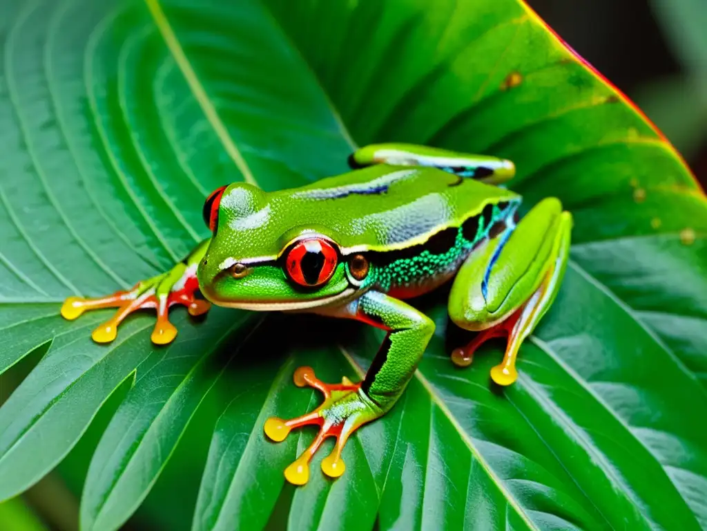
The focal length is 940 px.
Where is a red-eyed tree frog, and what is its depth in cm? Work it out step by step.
Pixel: (369, 271)
Opposite edges: (61, 314), (567, 239)
Span in the image = sqrt((567 - 61)^2 + (314 - 239)^2) = 512 px
Physical span ≈ 6.8 cm
Distance = focal length * physical span / span in the image = 940 * 6.8 / 512 = 12.5 cm
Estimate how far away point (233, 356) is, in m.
0.12
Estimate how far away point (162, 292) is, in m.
0.12
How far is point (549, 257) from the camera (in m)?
0.13
